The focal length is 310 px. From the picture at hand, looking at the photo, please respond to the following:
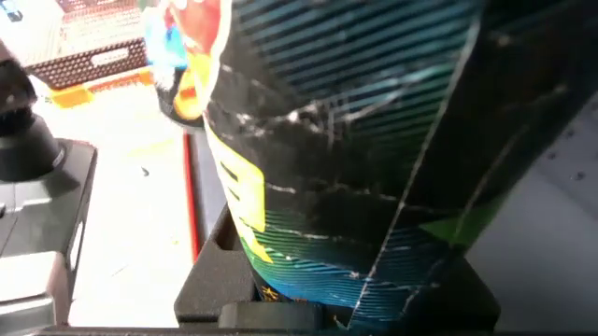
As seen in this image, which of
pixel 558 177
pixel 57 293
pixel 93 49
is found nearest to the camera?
pixel 558 177

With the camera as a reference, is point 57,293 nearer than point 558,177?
No

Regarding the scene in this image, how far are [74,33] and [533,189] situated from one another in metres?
0.869

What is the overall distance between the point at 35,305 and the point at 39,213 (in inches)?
5.07

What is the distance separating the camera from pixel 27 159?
39.2 cm

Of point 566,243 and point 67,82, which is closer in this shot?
point 566,243

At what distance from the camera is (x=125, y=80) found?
0.696 m

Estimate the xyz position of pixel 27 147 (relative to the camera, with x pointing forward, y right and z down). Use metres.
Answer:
(0.386, -0.345, -0.026)

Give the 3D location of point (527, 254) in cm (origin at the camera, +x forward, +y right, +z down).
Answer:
(22.8, 17.3, 6.6)

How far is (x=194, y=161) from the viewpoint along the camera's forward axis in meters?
0.301

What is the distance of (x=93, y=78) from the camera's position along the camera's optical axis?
2.186 feet

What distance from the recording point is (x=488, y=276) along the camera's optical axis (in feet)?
0.719

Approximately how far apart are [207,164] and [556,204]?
1.017 ft

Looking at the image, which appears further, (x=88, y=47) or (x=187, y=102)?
(x=88, y=47)

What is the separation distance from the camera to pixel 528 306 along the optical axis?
202 mm

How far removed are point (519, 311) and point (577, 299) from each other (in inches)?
1.65

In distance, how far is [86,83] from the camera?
0.666 metres

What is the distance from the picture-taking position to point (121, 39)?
644 mm

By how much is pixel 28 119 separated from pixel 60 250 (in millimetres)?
169

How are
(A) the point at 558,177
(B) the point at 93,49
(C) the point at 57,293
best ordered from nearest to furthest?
(A) the point at 558,177 → (C) the point at 57,293 → (B) the point at 93,49

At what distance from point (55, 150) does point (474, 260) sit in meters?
0.521

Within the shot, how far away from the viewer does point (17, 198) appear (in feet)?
1.295

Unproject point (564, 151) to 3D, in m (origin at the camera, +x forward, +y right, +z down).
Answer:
(0.248, 0.220, -0.013)
